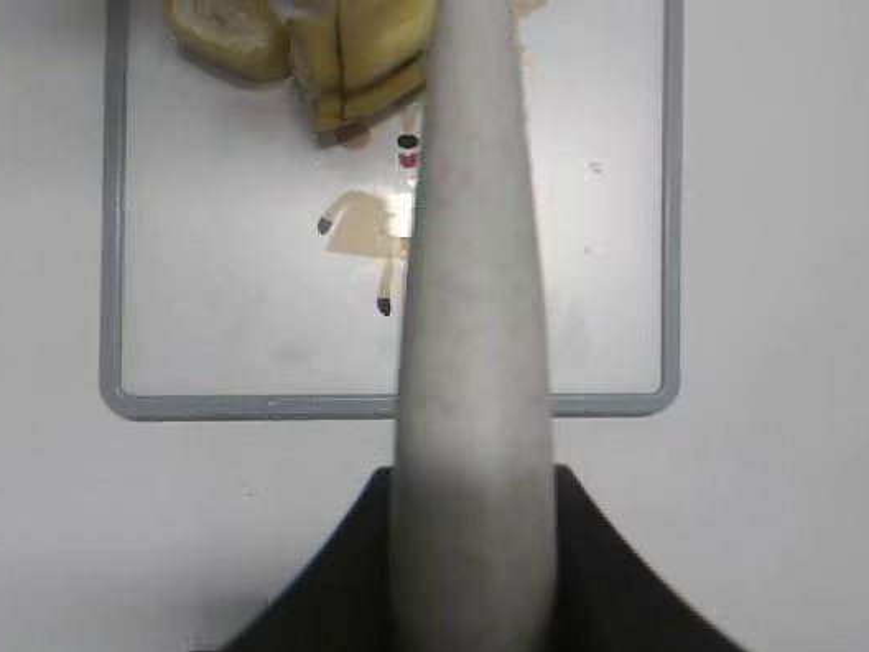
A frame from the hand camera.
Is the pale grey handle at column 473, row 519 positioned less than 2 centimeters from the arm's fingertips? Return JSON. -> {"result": false}
